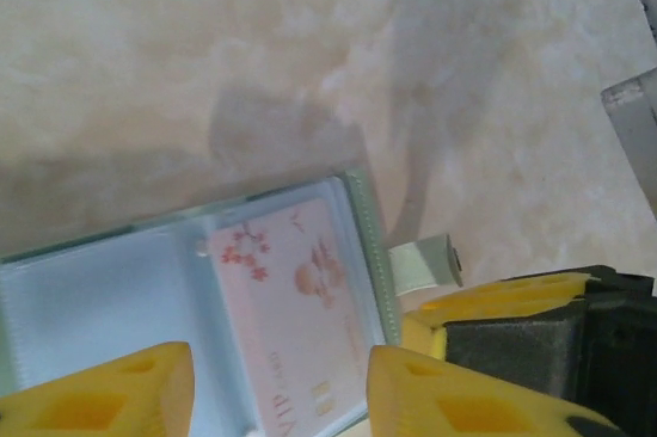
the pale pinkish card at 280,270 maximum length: 8.7 centimetres
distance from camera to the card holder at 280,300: 18.0 centimetres
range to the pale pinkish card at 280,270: 18.3 centimetres
